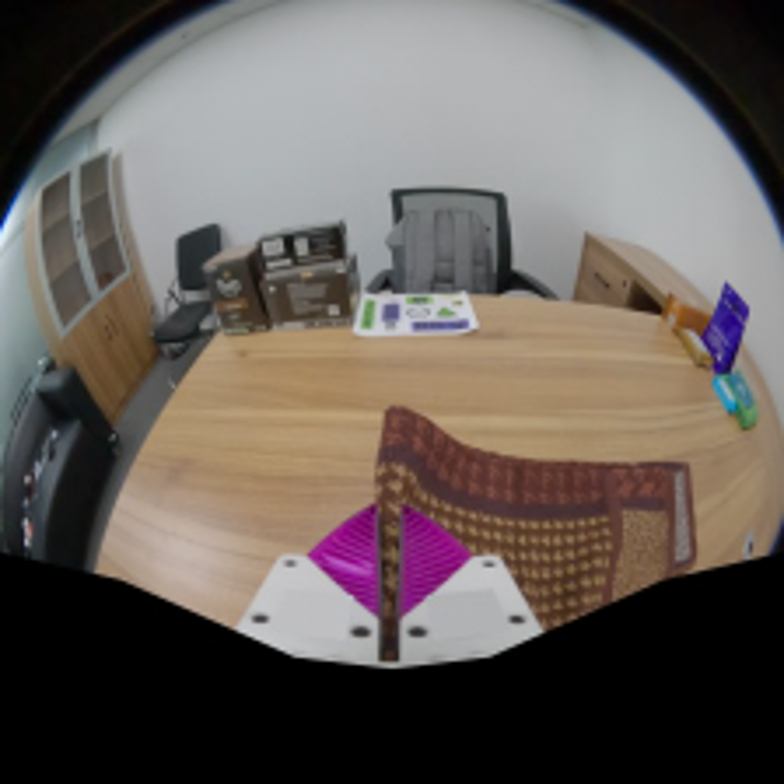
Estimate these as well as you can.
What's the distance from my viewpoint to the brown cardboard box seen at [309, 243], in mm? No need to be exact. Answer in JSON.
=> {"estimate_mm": 394}
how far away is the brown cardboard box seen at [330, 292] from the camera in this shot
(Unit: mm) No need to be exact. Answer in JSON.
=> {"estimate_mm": 442}
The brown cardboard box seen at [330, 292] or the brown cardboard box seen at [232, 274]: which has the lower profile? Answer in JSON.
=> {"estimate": "brown cardboard box seen at [330, 292]"}
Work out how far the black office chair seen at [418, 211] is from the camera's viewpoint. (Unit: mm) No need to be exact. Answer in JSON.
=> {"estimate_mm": 847}
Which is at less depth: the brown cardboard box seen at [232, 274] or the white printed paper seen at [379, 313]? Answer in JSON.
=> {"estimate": "brown cardboard box"}
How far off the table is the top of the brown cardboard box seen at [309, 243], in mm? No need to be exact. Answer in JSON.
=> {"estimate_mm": 160}
